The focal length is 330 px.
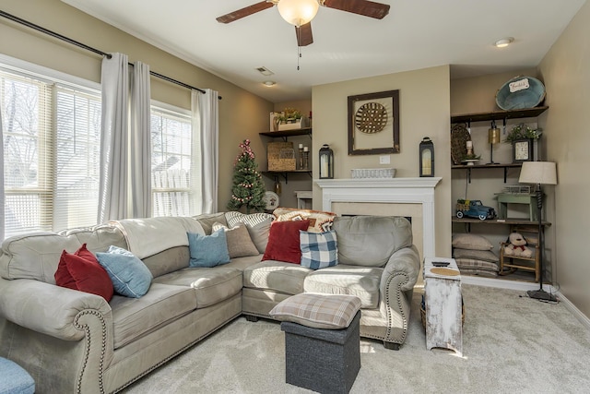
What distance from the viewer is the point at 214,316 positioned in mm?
2633

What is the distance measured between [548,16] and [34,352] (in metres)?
4.60

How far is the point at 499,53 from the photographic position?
3736 millimetres

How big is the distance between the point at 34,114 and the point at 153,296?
173cm

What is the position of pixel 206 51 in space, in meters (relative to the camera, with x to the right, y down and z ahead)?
(-1.01, -1.65, 3.70)

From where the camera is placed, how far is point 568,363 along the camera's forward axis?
2217 millimetres

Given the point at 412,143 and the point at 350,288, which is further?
the point at 412,143

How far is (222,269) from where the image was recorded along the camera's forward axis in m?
2.89

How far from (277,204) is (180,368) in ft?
11.0

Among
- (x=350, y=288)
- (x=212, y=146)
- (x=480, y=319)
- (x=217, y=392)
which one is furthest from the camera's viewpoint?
(x=212, y=146)

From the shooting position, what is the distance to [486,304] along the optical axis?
11.0 ft

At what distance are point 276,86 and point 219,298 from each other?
3.40 meters

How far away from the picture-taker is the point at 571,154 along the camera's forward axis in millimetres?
3139

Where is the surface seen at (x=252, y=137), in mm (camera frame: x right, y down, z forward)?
(-687, -961, 5230)

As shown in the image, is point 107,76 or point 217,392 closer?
point 217,392

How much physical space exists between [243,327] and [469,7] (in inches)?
133

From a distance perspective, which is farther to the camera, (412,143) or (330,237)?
(412,143)

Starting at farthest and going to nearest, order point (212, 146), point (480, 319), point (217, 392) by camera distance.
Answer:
point (212, 146)
point (480, 319)
point (217, 392)

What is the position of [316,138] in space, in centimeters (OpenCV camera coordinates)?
(32, -87, 489)

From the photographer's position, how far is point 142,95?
3.23 metres

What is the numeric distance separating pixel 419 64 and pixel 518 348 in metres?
3.22

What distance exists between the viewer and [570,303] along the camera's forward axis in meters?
3.20

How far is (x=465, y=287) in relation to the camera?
157 inches
